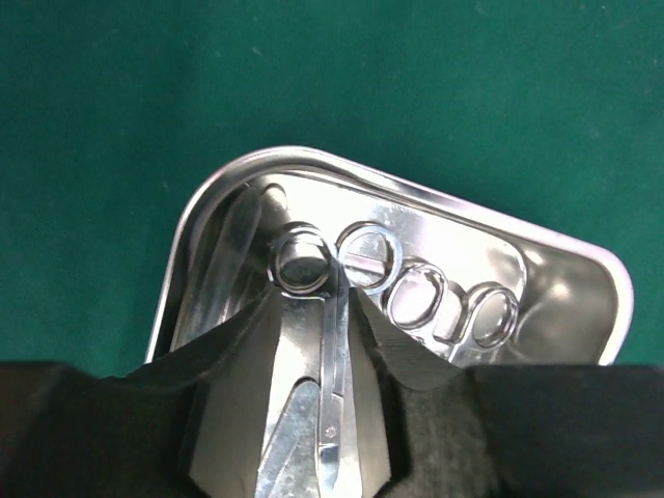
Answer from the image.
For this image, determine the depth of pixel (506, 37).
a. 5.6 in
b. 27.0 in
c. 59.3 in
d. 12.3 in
a
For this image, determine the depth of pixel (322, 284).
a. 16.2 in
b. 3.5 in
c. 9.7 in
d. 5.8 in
d
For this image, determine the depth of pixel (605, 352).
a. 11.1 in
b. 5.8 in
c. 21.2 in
b
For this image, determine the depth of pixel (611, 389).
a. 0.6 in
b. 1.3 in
b
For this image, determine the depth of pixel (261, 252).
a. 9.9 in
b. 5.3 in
b
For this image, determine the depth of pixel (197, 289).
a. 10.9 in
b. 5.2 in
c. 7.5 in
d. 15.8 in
b
